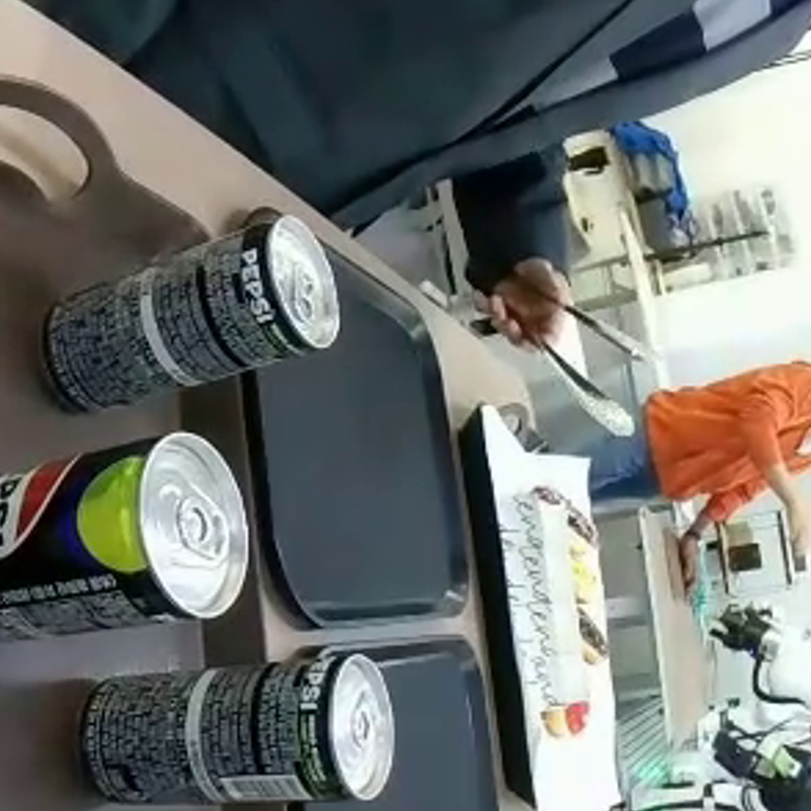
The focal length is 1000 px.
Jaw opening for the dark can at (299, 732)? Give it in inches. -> Looks like 1.9 inches.
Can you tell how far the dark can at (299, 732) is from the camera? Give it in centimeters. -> The depth is 33.0 centimeters.
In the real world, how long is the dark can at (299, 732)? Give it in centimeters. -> I'd say 11.9 centimeters.
